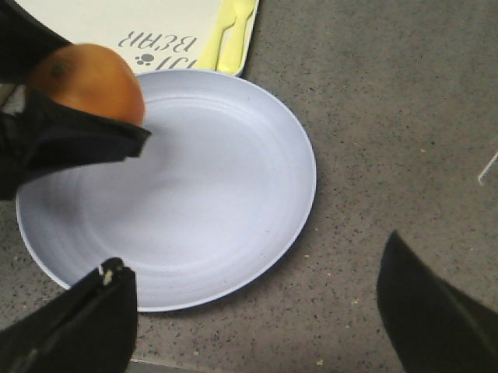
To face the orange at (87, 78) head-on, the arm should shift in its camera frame up.
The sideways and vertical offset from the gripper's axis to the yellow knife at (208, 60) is 4.6 cm to the left and 4.4 cm up.
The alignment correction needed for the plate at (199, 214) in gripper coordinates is 4.2 cm to the left and 6.4 cm down.
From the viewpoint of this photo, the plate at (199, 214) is 30.7 cm away.
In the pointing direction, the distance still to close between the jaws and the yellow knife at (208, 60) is 32.9 cm.
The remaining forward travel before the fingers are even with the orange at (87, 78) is 13.3 cm.
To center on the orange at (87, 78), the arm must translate left.
